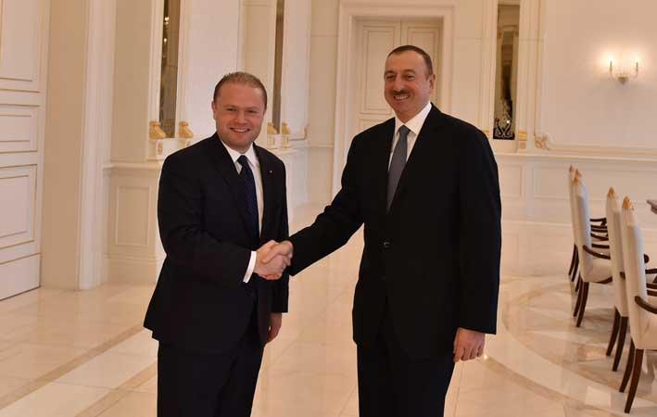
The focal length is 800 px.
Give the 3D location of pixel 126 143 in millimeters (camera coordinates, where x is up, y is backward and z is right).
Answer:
(531, -6508, -1643)

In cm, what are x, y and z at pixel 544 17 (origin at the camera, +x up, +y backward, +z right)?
(269, -1123, 303)

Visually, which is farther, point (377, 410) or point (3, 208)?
point (3, 208)

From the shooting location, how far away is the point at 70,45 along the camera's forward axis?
6.07 m

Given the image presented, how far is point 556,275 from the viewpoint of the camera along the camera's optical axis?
25.1ft

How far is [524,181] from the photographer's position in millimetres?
11398

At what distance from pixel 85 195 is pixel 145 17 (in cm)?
151

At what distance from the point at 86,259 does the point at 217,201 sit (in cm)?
426

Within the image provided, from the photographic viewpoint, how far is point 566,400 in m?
4.13

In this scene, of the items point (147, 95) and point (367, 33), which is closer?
point (147, 95)

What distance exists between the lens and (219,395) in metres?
2.43

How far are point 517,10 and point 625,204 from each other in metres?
7.70

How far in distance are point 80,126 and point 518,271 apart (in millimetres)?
4297

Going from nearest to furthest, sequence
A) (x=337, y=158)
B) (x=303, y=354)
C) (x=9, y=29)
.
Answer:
(x=303, y=354)
(x=9, y=29)
(x=337, y=158)

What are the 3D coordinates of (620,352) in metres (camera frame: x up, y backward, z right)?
(-0.84, -4.66, 1.70)

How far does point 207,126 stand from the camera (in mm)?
7996

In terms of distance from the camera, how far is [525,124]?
11.4 metres

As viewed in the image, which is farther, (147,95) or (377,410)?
(147,95)

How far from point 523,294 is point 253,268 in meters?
4.94

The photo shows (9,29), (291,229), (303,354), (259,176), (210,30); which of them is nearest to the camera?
(259,176)

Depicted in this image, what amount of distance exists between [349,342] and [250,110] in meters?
3.02

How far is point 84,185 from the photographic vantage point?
6.16m

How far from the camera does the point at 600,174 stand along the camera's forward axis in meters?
11.2
